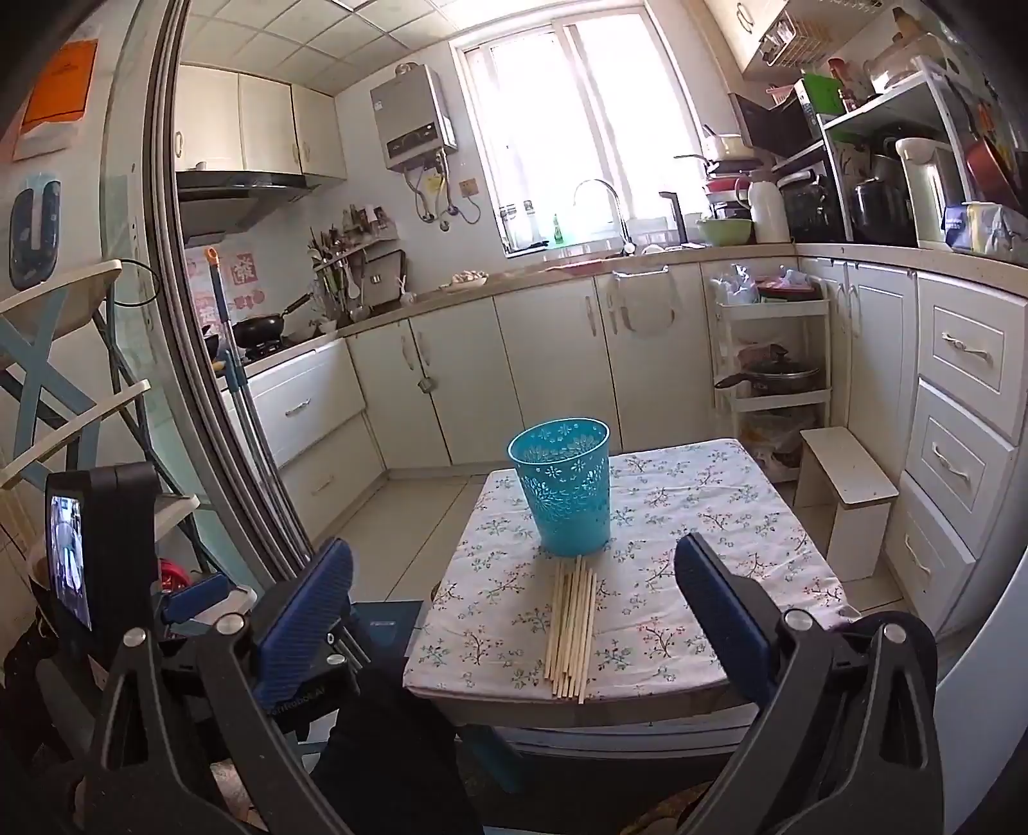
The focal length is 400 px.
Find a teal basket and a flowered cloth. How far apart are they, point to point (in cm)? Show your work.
Teal basket: at (562, 465), depth ≈ 45.4 cm
Flowered cloth: at (483, 636), depth ≈ 41.6 cm
Difference across the image ≈ 22.0 cm
Depth difference = 45.4 - 41.6 = 3.8 cm
Distance = √(difference across the image² + depth difference²) = √(22.0² + 3.8²) = 22.3 cm
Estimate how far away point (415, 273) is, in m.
1.928
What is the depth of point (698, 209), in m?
1.477
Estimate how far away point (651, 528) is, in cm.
53.0
